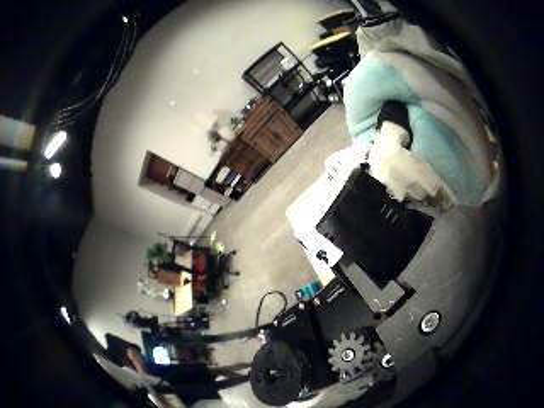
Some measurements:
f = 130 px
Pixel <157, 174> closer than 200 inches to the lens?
Yes.

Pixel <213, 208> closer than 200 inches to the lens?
Yes.

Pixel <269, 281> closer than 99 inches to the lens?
Yes.

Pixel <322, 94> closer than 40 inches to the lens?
No.

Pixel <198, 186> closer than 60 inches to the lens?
No.

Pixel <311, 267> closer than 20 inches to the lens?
No.

